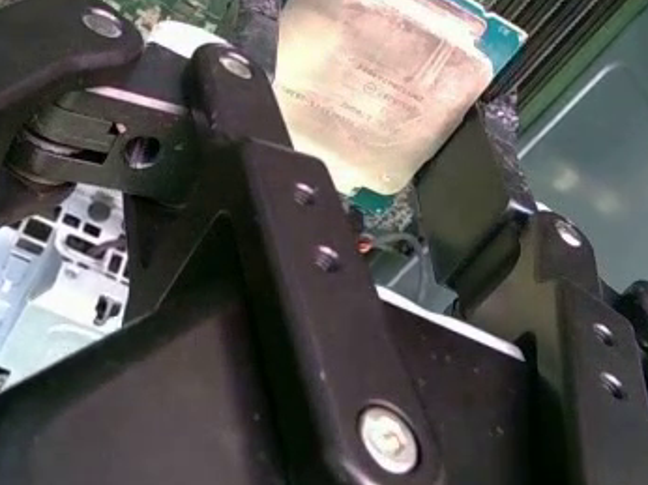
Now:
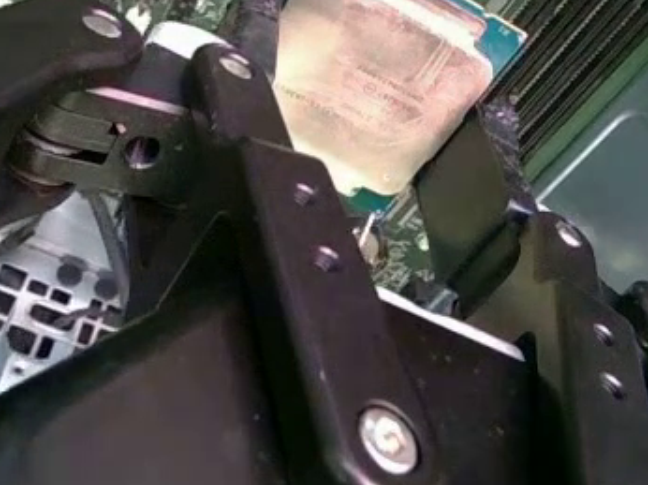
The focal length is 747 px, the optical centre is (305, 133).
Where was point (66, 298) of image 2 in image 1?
[96, 231]
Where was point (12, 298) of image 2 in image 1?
[49, 228]
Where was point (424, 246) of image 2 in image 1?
hidden
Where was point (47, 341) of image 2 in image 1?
[82, 266]
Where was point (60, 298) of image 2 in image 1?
[91, 231]
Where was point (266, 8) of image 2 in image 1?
moved
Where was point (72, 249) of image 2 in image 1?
hidden
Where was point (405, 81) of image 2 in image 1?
moved
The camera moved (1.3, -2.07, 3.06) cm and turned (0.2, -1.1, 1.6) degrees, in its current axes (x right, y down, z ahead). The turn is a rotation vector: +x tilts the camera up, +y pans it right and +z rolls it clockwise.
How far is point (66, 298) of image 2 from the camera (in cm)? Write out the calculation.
In image 1: (96, 231)
Lens distortion: small
Without the rotation = (96, 231) rotated by (-0.2, 1.1, -1.6) degrees = (114, 239)
Disparity in y = 239 − 298 = -59 px
Pixels from centre = 239 − 133 = 106 px
Depth = (focal length × move down − pixels from centre × move ahead) ÷ disparity = (747 × (-2.07) − 106 × 3.06) ÷ (-59) = (-1546.29 − 324.36) ÷ (-59) = -1870.65 ÷ (-59) = 31.7 cm
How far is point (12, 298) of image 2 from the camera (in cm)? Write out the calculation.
In image 1: (49, 228)
Lens distortion: small
Without the rotation = (49, 228) rotated by (-0.2, 1.1, -1.6) degrees = (68, 237)
Disparity in y = 237 − 298 = -61 px
Pixels from centre = 237 − 133 = 104 px
Depth = (focal length × move down − pixels from centre × move ahead) ÷ disparity = (747 × (-2.07) − 104 × 3.06) ÷ (-61) = (-1546.29 − 318.24) ÷ (-61) = -1864.53 ÷ (-61) = 30.6 cm
